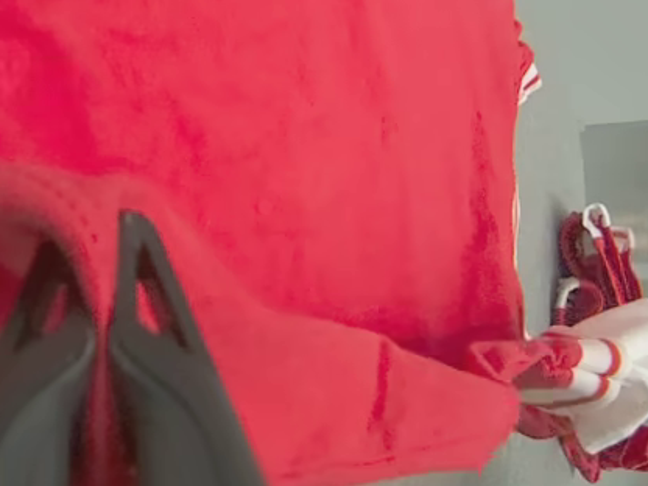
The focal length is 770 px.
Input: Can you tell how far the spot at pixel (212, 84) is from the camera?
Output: 20.9 centimetres
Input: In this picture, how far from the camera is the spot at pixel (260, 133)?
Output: 22.9 centimetres
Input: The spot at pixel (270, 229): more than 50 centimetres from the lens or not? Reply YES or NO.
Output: NO
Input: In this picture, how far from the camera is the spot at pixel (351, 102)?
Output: 27.4 centimetres
